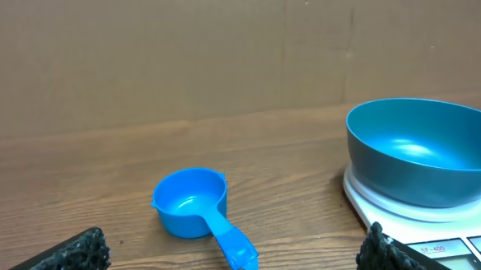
With respect to the gripper tips, the lateral displacement of the scale at pixel (453, 234) is 8 inches right.
The forward distance from the fingertips along the gripper's axis to the small blue scoop at pixel (189, 200) is 9 inches.
